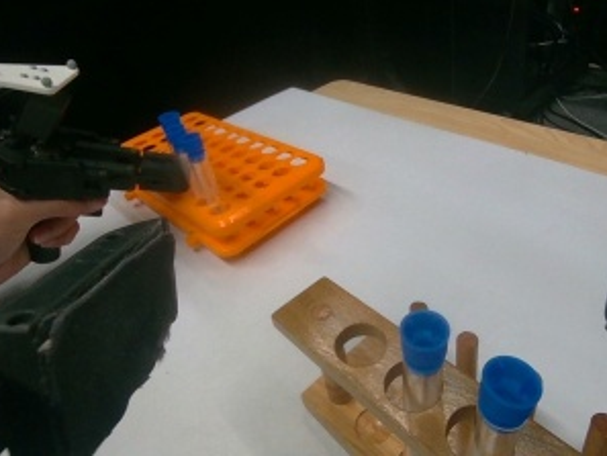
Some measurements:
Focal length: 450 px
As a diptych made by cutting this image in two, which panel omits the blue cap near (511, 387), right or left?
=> Left.
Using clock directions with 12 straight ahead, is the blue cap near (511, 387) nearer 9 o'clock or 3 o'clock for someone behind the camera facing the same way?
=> 3 o'clock.
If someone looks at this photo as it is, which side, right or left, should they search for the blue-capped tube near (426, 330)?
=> Right.
